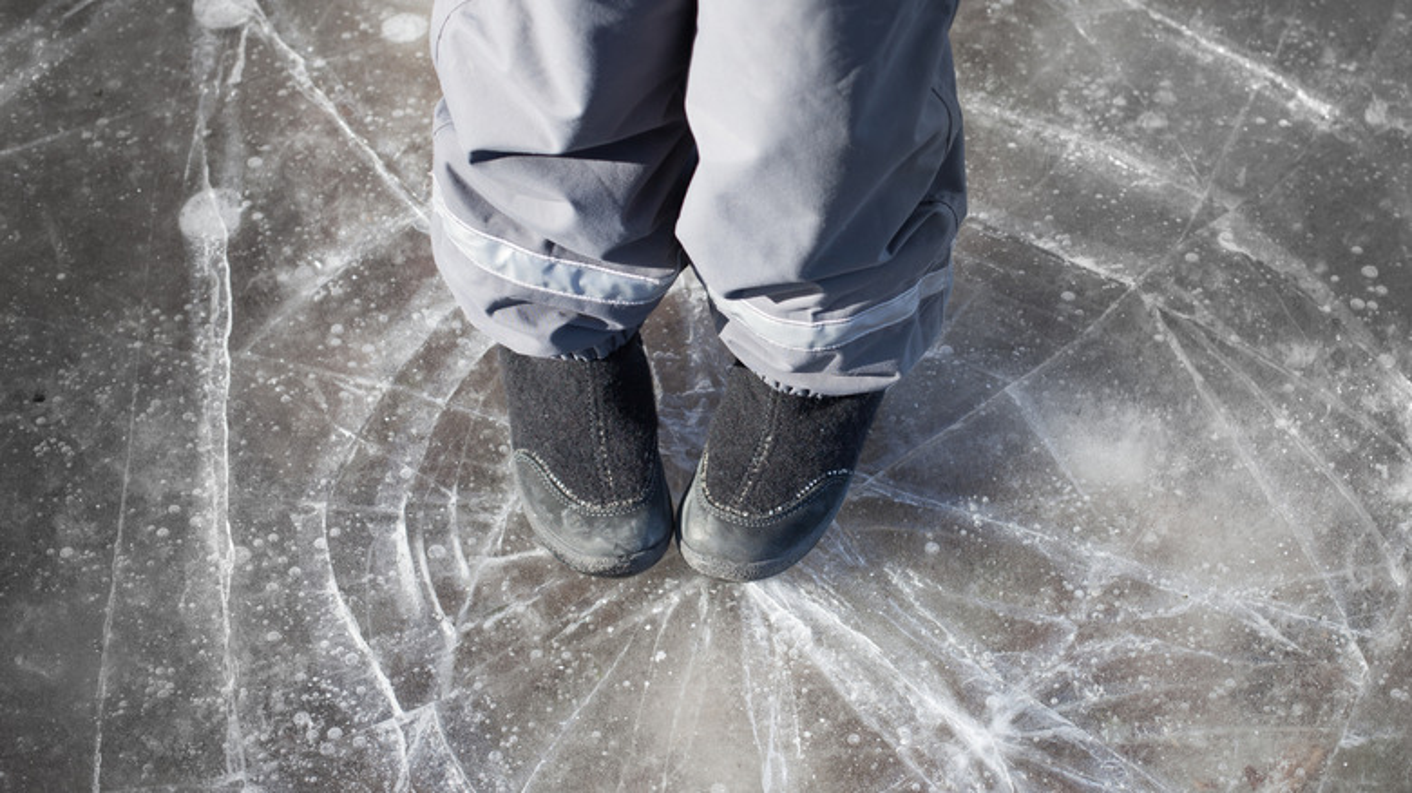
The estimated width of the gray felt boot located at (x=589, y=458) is 8.0 cm.
